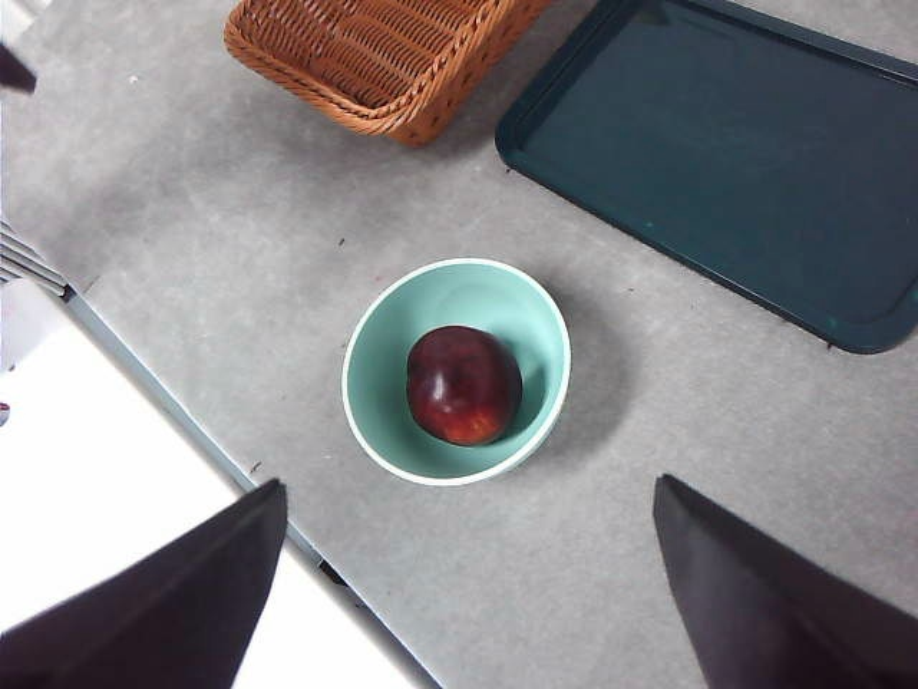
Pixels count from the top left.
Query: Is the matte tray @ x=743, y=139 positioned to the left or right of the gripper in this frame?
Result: right
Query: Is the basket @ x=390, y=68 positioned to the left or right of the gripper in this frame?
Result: left
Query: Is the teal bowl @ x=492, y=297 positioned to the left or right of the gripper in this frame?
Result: right
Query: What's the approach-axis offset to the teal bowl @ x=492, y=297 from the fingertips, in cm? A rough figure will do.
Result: 25cm
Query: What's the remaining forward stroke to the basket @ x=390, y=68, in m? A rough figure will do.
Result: 0.41m
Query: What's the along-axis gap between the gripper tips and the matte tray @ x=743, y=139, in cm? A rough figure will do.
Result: 29cm
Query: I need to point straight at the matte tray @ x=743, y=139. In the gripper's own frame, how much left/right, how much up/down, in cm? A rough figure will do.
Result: right: 16cm, then up: 5cm
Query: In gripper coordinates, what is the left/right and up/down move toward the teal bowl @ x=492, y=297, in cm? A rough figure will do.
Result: right: 1cm, then down: 4cm
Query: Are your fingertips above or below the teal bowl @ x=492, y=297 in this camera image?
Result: below
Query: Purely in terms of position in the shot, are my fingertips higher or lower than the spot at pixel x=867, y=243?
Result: lower
